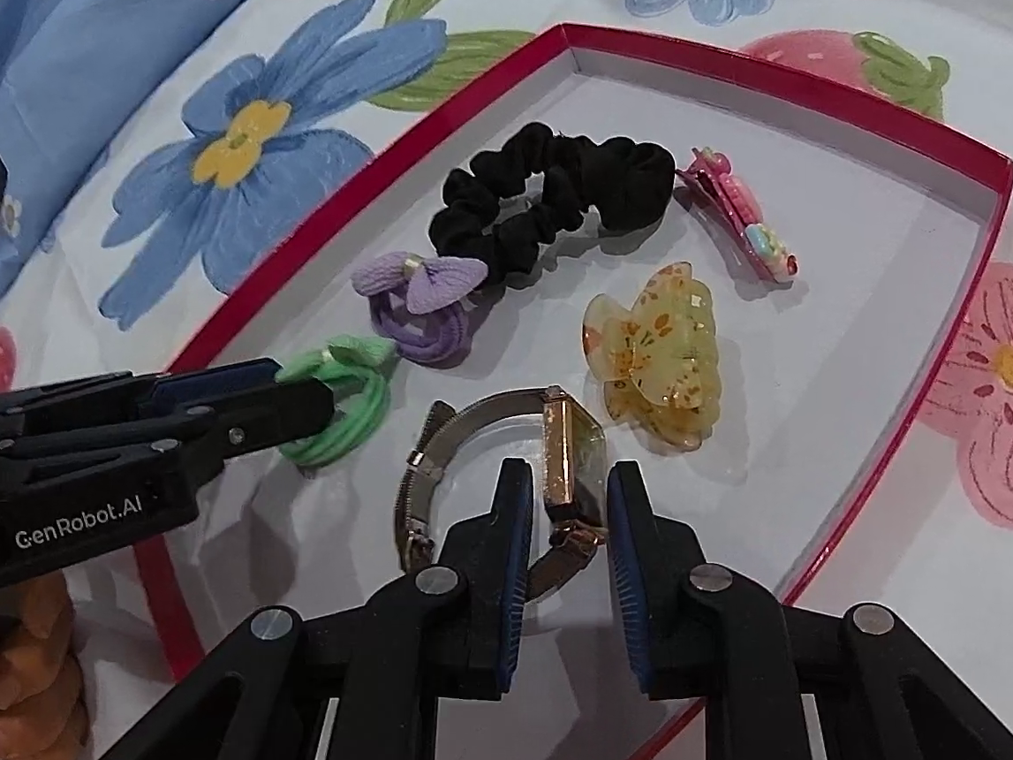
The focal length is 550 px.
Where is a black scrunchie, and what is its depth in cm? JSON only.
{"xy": [623, 177], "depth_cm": 17.1}
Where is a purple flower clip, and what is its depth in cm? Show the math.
Location: (397, 281)
Opposite edges: (411, 360), (421, 257)
Apparent size = √((421 - 411)² + (360 - 257)²) = 103 px
Physical size ≈ 3.4 cm
Distance = focal length × physical size / apparent size = 550 × 3.4 / 103 = 18.2 cm
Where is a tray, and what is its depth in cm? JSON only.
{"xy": [888, 205], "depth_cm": 15.6}
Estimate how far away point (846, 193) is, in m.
0.163
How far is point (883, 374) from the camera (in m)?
0.130
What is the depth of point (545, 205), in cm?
17.5
